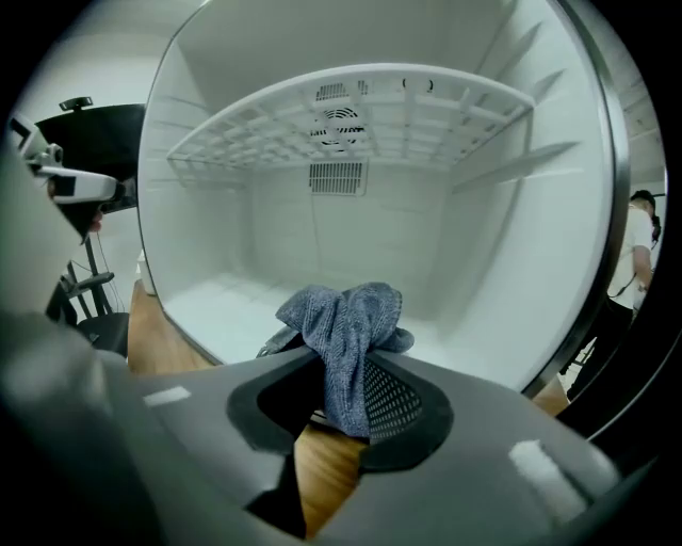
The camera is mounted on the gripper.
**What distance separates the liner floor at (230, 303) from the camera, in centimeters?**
20.0 cm.

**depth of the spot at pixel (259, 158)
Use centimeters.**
20.4 cm.

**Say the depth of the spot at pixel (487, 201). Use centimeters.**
9.4 cm.

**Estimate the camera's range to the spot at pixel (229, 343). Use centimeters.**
13.9 cm.

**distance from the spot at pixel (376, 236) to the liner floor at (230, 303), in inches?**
9.5 in.

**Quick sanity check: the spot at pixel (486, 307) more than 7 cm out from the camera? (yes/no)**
Yes.

